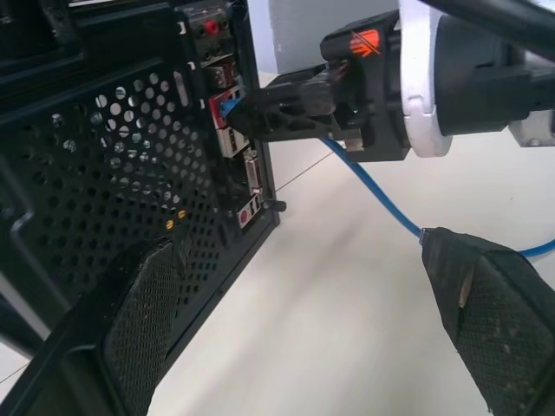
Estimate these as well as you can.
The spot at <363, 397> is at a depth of 17.9 cm.
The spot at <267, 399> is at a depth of 18.7 cm.
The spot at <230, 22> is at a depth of 20.7 cm.
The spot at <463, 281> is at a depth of 7.7 cm.
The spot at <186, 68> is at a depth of 18.3 cm.
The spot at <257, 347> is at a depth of 21.4 cm.
